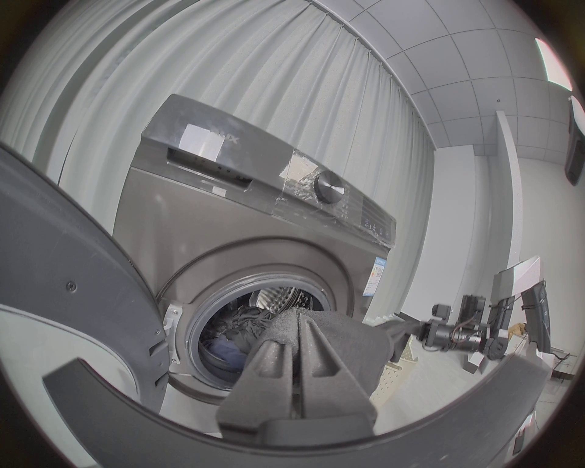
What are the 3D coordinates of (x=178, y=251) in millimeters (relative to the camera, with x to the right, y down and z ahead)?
(-152, 24, 185)

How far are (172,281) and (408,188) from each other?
2.08 metres

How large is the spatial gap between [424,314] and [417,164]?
6.698 feet

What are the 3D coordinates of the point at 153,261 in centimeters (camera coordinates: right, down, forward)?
(-18.6, 3.8, 17.0)

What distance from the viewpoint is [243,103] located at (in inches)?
25.28

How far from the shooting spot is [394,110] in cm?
125.4

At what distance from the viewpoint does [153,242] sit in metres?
0.17

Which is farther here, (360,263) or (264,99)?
(264,99)

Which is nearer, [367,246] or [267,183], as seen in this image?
[267,183]

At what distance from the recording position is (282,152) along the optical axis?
228 millimetres

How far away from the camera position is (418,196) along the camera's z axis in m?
1.68

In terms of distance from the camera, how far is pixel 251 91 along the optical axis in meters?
0.65

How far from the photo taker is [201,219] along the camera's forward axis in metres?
0.19

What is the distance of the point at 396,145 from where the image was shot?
1312mm

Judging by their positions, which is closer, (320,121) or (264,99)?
(264,99)

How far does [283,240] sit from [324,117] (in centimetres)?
99.7

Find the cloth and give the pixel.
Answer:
[348, 342]

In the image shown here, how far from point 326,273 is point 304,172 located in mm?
201
